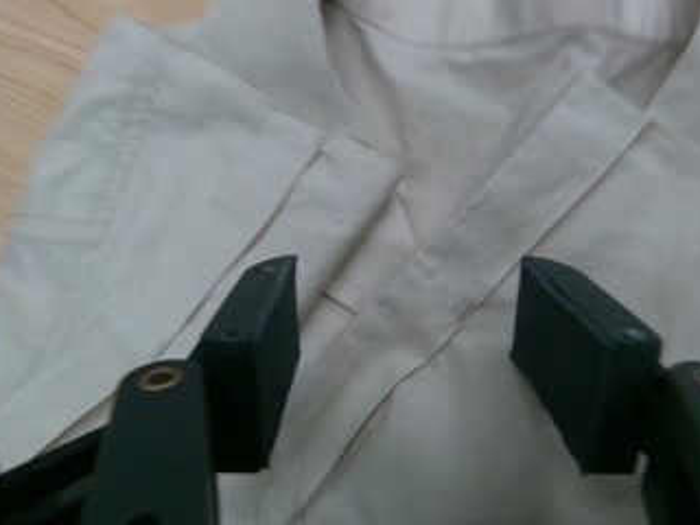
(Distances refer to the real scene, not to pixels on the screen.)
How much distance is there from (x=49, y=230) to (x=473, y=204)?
132mm

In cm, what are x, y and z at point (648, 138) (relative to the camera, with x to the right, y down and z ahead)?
(8.0, -3.3, 12.3)

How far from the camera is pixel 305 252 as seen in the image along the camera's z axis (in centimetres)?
12.3

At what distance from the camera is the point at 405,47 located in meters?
0.155

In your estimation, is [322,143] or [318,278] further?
[322,143]

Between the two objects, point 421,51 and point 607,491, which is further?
point 421,51

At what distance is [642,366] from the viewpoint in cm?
6.6

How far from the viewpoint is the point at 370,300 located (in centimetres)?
11.1

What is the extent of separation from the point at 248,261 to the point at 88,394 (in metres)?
0.050

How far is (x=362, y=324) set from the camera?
10.7 centimetres

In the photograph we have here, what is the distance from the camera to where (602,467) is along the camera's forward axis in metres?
0.071

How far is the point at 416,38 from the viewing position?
155 mm

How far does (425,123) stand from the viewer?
0.143 metres

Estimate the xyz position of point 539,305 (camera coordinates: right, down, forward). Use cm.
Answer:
(3.4, 0.8, 8.5)

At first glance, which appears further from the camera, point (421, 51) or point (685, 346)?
point (421, 51)

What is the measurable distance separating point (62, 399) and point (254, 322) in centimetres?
7.5

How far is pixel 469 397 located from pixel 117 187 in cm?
12.5

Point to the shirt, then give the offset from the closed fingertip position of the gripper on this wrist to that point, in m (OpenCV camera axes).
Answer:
(178, 208), offset (-0.065, -0.022, 0.032)
